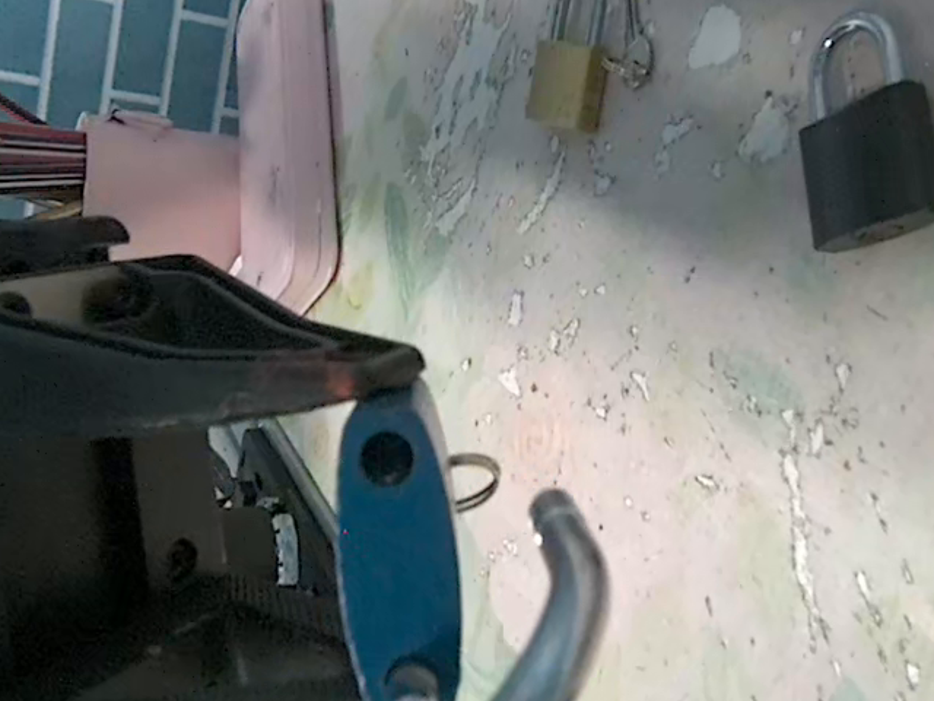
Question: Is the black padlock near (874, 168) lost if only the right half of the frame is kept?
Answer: no

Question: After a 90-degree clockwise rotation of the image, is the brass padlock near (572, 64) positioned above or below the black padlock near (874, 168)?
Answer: above

